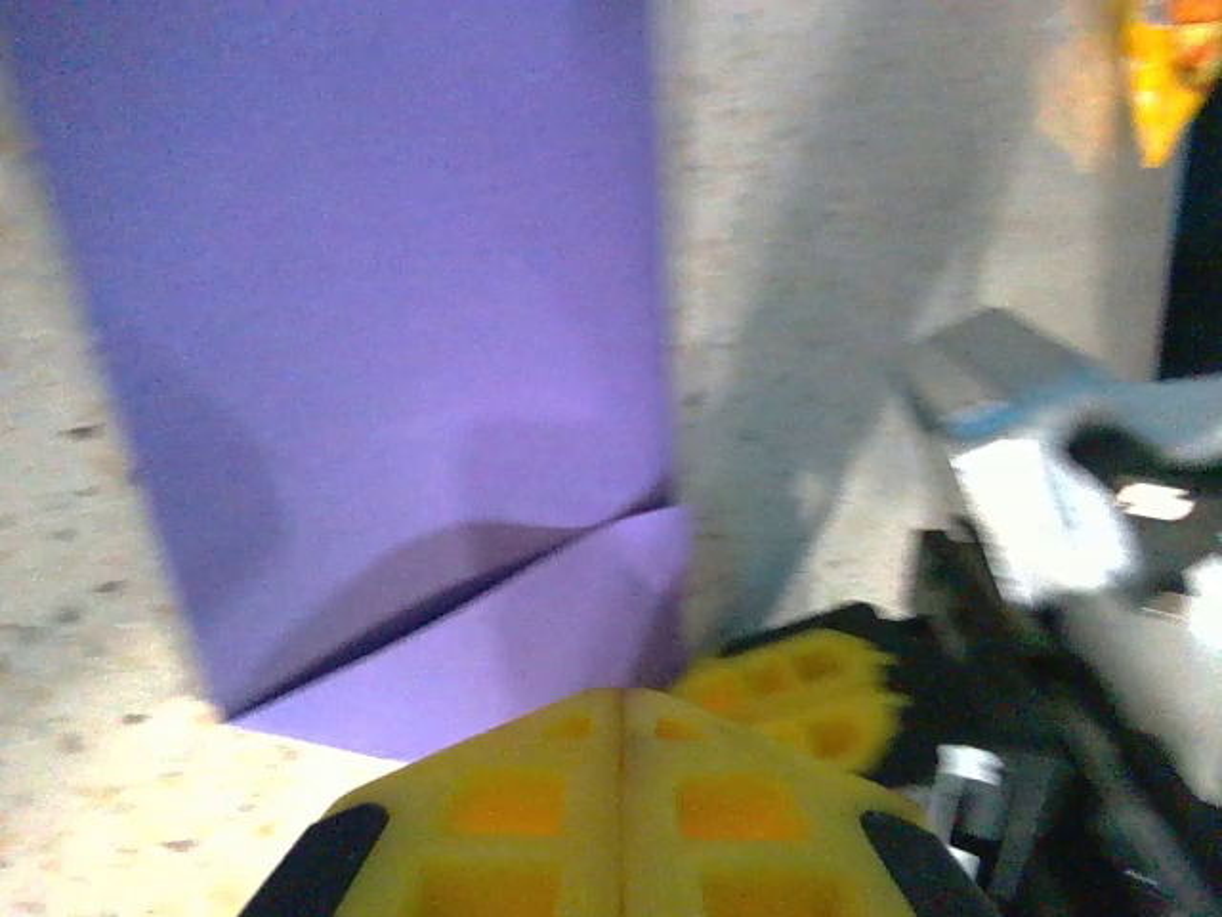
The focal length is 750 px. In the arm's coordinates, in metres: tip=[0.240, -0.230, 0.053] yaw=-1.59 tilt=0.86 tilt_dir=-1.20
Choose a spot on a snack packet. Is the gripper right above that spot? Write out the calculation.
Snack packet: at (1171, 67)
Going straight down, the gripper lands at: (419, 626)
Gap right in the picture ≈ 0.394 m
Gap up in the picture ≈ 0.170 m
Picture right, in the arm's axes = (cos(yaw), sin(yaw)) = (cos(-1.59), sin(-1.59)) = (-0.019, -1.000)
Picture up, in the arm's axes = (-sin(yaw), cos(yaw)) = (1.000, -0.019)
Move = gap right × picture right + gap up × picture up = 0.394 × (-0.019, -1.000) + 0.170 × (1.000, -0.019) = (0.163, -0.397) m
Goal = tip + move = (0.240, -0.230) + (0.163, -0.397) = (0.403, -0.627) m
Length of the move = √(0.163² + (-0.397)²) = 0.429 m
Lined up (within 0.02 m)? 0.429 ≥ 0.02, so no
